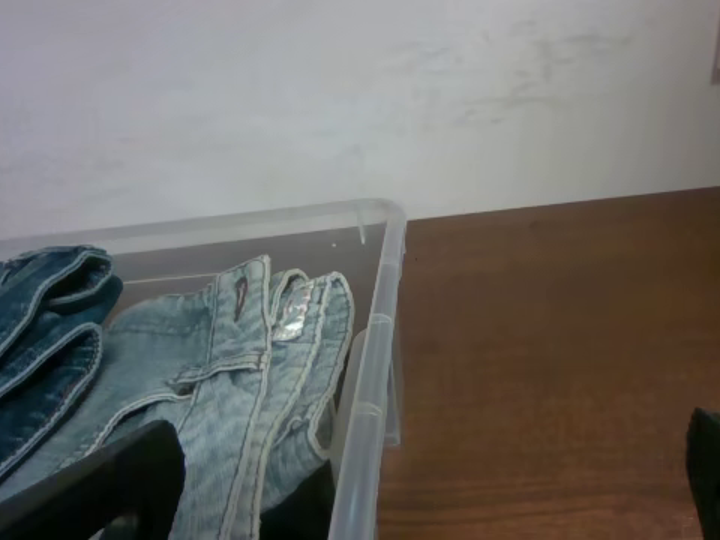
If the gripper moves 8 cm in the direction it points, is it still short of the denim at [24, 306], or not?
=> yep
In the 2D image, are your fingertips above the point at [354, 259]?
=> nope
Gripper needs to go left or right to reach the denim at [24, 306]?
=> left
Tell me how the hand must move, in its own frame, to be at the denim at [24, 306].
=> 19.7 cm left, 4.8 cm down, 14.0 cm forward
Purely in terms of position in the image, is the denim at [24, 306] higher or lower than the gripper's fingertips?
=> higher
